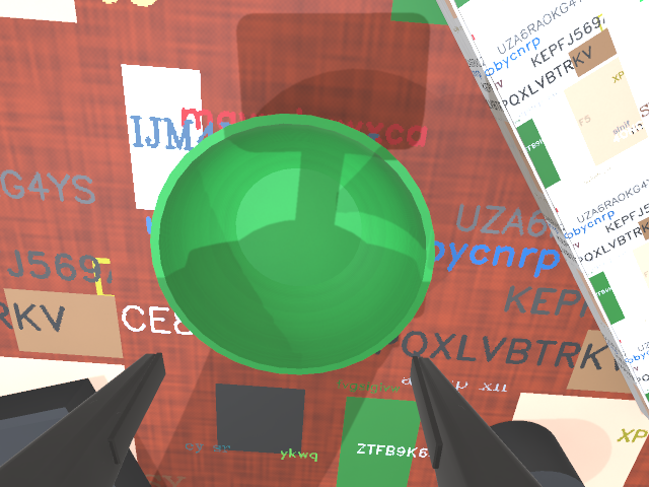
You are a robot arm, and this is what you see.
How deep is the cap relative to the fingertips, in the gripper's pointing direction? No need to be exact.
0.06 meters forward.
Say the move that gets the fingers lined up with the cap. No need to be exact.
The move is 0.11 meters right and 0.10 meters down.
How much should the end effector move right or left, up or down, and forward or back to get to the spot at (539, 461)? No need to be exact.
I'd say 0.11 meters right, 0.10 meters down and 0.05 meters forward.
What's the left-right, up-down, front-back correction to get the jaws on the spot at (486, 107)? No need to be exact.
It needs 0.07 meters right, 0.06 meters up and 0.08 meters forward.
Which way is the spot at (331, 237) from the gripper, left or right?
Right, no doubt.
